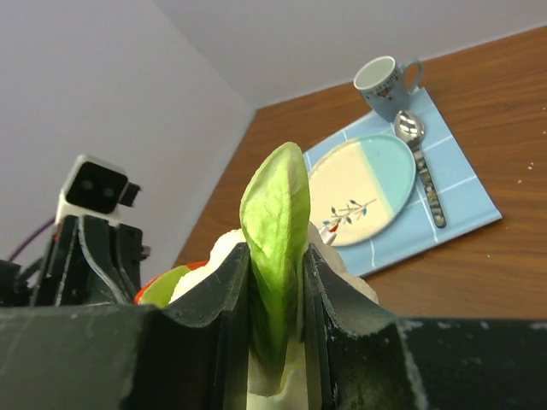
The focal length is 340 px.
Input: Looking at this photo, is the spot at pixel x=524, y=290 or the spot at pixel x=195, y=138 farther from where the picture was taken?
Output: The spot at pixel x=195, y=138
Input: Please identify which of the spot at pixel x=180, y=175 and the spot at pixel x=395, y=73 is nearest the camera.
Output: The spot at pixel x=395, y=73
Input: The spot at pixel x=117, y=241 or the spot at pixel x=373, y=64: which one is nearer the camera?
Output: The spot at pixel x=117, y=241
